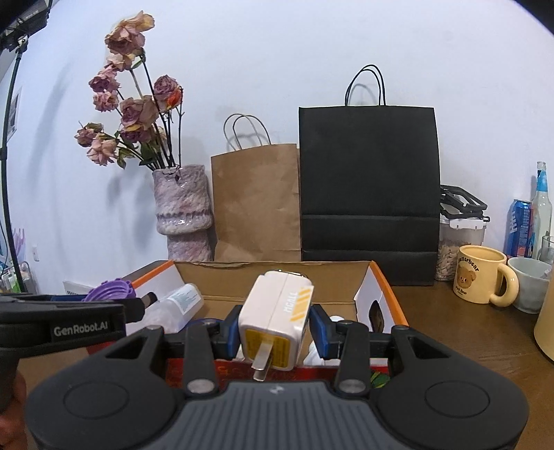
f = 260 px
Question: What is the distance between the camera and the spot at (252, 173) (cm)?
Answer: Around 52.1 cm

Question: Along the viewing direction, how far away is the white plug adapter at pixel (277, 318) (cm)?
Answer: Around 11.5 cm

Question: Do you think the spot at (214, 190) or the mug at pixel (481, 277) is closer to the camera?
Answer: The mug at pixel (481, 277)

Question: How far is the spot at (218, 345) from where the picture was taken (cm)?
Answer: Around 9.0 cm

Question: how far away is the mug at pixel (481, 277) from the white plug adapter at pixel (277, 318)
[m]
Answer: Around 0.386 m

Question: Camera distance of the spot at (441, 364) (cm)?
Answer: Around 5.7 cm

